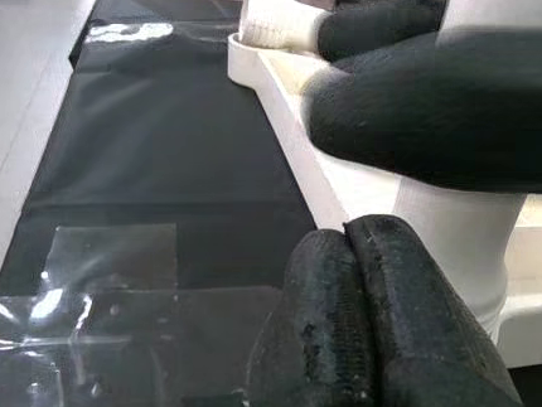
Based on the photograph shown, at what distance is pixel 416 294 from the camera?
0.221ft

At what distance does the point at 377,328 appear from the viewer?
0.214 ft

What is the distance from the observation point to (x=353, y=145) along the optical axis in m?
0.07

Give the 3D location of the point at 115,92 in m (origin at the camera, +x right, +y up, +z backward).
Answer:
(-0.113, 0.081, -0.386)

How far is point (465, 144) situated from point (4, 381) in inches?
6.83

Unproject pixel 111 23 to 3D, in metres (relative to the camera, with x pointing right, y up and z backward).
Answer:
(-0.156, 0.178, -0.519)

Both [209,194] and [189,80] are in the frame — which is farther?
[189,80]

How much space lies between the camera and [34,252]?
241 mm

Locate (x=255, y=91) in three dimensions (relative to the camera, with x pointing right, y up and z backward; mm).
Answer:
(-12, 89, -411)

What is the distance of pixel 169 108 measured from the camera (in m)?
0.38

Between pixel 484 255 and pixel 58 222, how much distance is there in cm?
19.9

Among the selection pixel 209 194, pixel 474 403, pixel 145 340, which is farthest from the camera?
pixel 209 194

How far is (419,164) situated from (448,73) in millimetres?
15

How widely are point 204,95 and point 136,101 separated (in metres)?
0.05

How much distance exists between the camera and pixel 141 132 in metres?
0.34

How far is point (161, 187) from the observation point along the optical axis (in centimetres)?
29.4

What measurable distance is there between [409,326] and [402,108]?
31 millimetres

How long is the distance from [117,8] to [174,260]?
1.383ft

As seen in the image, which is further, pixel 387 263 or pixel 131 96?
pixel 131 96

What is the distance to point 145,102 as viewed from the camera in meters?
0.38

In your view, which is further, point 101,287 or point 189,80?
point 189,80

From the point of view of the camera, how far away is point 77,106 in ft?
1.19

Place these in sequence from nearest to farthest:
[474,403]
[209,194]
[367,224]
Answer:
1. [474,403]
2. [367,224]
3. [209,194]
